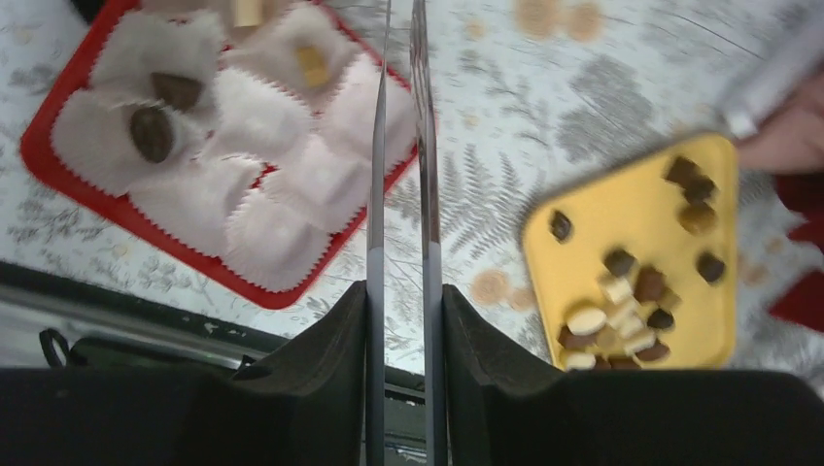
If this image were split down the middle into two tiles, which tile would lack the yellow tray at pixel (622,208), right or left? Return JSON.
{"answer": "left"}
Which side of the image centre has room free of the yellow tray at pixel (622,208), left or right? Return JSON.
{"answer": "left"}
